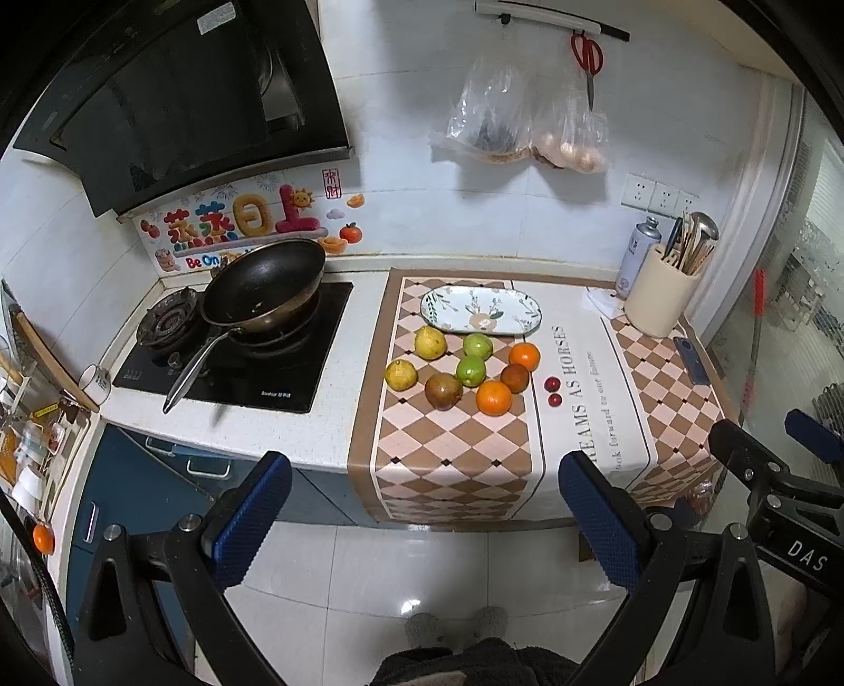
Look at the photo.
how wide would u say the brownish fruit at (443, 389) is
About 6.3 cm
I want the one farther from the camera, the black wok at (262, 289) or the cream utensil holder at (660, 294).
The black wok
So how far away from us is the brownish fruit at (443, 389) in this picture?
About 54.5 cm
